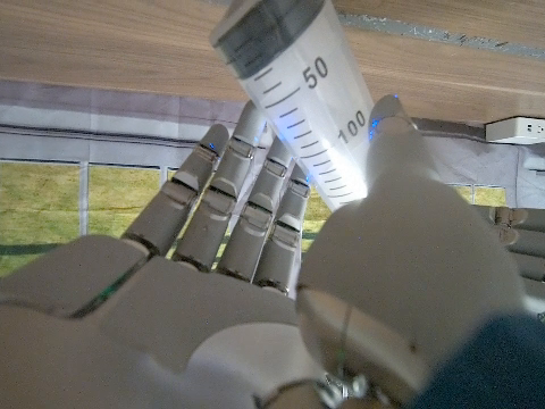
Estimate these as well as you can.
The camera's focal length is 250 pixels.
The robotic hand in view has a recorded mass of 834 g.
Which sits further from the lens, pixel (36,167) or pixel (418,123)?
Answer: pixel (418,123)
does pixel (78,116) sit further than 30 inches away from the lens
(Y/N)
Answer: N
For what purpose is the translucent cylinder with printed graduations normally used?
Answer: Measuring and dispensing liquids
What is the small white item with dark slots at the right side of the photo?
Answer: An electrical power outlet
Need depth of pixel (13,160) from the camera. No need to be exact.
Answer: 16 inches
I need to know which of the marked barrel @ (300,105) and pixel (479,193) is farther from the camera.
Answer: pixel (479,193)
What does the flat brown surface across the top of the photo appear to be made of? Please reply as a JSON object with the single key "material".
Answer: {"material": "wood"}
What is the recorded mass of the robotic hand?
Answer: The recorded mass of the robotic hand is 834 g.
